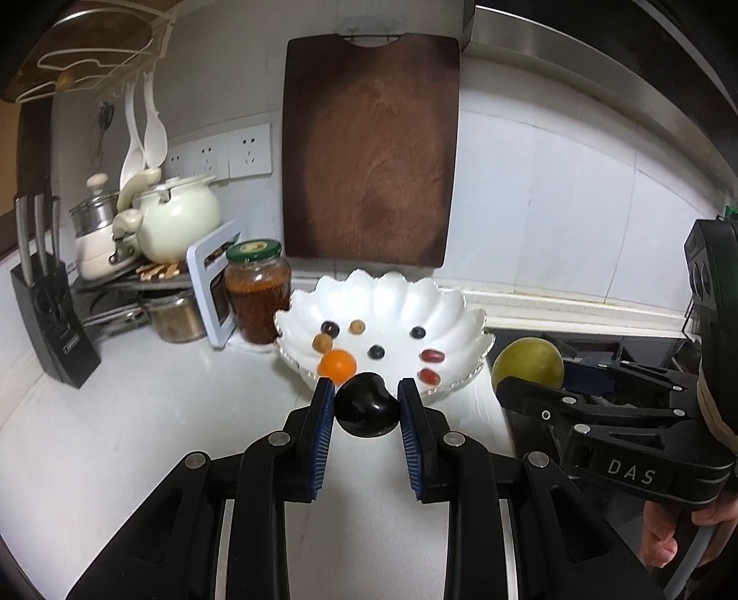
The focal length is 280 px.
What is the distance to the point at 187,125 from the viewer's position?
1.218 feet

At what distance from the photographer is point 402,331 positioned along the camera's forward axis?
0.442 meters

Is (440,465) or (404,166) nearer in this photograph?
(440,465)

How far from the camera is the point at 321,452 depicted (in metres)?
0.079

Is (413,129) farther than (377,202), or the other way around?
(377,202)

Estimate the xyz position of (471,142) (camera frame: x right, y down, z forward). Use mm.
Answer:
(165, -268, 365)

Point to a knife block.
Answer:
[50,332]

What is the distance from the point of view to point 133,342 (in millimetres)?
400

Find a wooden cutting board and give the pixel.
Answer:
[369,152]

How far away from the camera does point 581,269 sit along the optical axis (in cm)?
44.2

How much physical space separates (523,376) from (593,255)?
19.05 inches

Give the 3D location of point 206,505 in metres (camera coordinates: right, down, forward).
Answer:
(-0.039, 0.047, 0.050)

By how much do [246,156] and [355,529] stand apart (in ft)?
1.769

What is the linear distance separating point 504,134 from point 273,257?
15.98 inches

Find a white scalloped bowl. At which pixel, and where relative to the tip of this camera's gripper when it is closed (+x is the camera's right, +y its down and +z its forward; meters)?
(443, 304), offset (0.123, -0.049, 0.312)

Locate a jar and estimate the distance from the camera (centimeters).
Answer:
(257,291), 36.0 centimeters

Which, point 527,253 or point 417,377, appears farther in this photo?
point 527,253

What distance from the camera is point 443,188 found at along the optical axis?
38.2 centimetres

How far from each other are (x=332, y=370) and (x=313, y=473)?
257 mm

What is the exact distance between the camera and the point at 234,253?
35.6 cm

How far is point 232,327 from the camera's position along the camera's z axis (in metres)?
0.426
